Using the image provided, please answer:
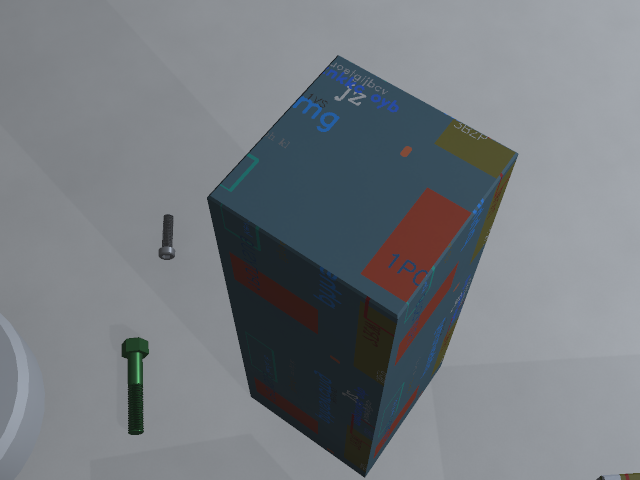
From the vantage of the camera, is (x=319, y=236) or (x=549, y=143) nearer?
(x=319, y=236)

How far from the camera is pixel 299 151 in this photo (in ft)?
0.885

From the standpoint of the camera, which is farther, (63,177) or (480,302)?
(63,177)

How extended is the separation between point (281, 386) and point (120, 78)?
258 millimetres

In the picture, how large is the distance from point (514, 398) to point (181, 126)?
257 mm

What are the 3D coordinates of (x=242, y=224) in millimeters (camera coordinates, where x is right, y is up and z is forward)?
(-24, 5, 261)

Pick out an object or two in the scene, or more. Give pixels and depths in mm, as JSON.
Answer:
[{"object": "box", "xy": [354, 254], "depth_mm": 251}]

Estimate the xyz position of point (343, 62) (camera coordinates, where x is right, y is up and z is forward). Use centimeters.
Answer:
(0.8, 6.1, 28.8)

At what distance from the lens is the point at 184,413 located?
16.93 inches

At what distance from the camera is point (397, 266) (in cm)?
24.9

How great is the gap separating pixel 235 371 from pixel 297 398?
0.236 feet

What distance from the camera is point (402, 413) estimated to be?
402 mm

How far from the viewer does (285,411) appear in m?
0.411

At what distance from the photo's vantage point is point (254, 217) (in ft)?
0.845

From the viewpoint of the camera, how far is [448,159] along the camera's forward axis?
26.8 centimetres

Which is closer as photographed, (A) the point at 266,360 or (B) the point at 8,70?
(A) the point at 266,360

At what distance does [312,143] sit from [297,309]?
0.058 metres

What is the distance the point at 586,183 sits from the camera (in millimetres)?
499
